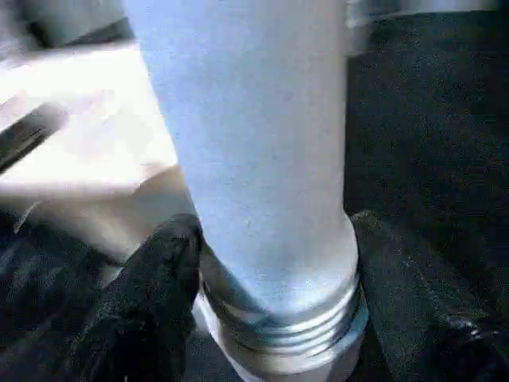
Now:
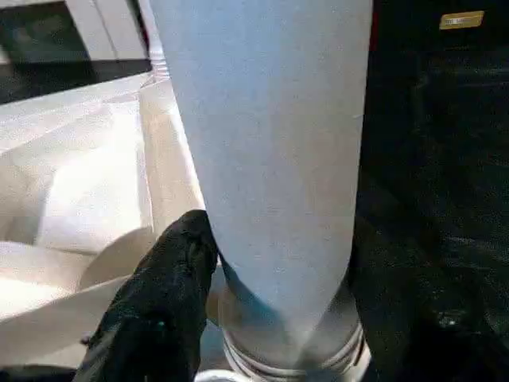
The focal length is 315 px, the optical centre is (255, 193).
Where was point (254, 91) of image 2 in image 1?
moved
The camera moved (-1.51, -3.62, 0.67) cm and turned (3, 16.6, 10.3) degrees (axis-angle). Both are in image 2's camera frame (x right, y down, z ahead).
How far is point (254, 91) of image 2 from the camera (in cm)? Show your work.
Match in image 1: it moved, so can't triangulate
Depth by eye ≈ 4.9 cm
